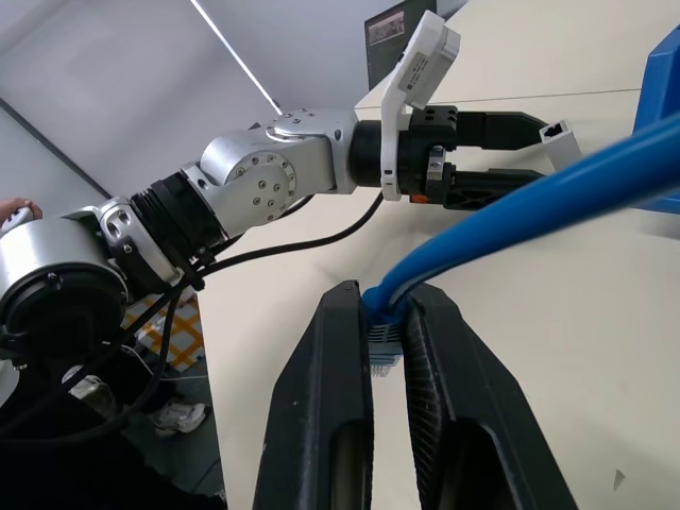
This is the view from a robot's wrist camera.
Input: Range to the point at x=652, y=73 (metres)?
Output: 0.189
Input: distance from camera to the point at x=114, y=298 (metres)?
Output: 0.244
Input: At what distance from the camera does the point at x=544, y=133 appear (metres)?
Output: 0.249
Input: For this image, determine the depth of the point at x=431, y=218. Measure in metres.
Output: 0.329
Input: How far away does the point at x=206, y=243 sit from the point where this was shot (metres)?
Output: 0.276
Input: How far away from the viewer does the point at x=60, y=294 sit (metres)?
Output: 0.220
